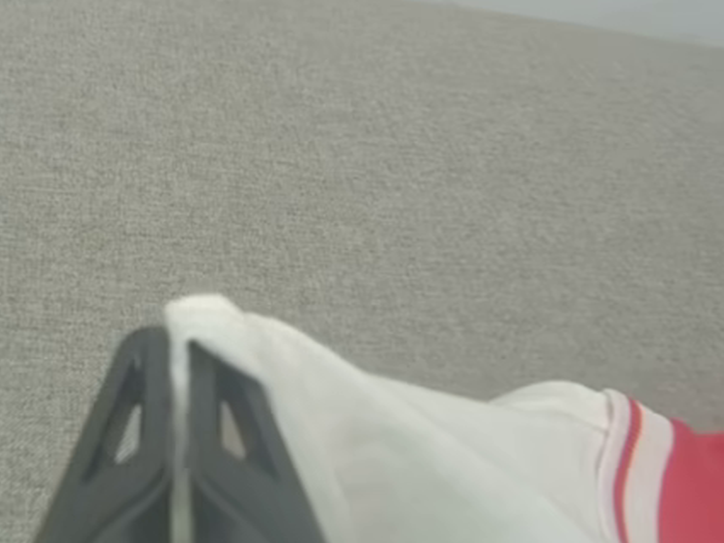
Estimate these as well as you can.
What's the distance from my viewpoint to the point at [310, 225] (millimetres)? About 266 millimetres.
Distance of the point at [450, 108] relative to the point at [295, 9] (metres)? Close to 0.097 metres.
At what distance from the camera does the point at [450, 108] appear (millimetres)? About 350 millimetres from the camera.
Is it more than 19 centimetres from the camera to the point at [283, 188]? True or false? True.
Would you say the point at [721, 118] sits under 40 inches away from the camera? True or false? True.
